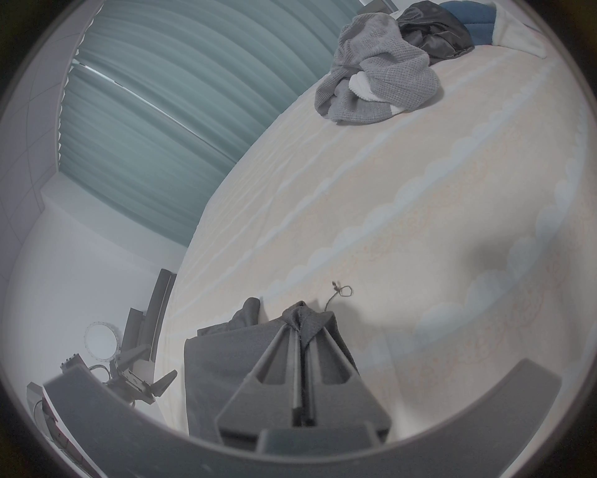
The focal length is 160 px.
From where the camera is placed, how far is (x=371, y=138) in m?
0.148

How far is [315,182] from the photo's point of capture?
185 mm

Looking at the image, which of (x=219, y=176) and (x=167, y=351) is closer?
(x=167, y=351)

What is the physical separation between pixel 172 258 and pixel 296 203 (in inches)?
101.42

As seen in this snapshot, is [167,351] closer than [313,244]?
No

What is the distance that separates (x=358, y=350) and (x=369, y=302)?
28 mm

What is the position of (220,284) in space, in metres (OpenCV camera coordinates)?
(-0.133, 0.077, 0.255)

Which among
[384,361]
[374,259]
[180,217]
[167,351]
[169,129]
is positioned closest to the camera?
[384,361]

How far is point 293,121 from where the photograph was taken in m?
0.450

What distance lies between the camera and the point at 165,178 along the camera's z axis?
133.7 cm

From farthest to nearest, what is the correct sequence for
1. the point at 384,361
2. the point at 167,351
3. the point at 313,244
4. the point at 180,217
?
the point at 180,217 → the point at 167,351 → the point at 313,244 → the point at 384,361

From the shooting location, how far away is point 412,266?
78 millimetres

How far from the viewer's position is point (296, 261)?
14.8 centimetres

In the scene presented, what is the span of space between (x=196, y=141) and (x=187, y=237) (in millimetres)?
1431

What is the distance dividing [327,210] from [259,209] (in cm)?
15.8

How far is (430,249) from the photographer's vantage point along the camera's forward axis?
74 millimetres

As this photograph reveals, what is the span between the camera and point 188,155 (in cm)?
121.3

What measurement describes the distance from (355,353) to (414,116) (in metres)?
0.211

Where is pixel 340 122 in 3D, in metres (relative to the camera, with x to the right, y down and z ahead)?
(0.066, -0.183, 0.213)

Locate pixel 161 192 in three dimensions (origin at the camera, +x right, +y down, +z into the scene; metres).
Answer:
(-1.568, -0.535, 1.453)

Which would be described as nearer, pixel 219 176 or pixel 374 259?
pixel 374 259

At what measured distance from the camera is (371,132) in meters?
0.151

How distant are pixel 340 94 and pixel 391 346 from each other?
0.301 m
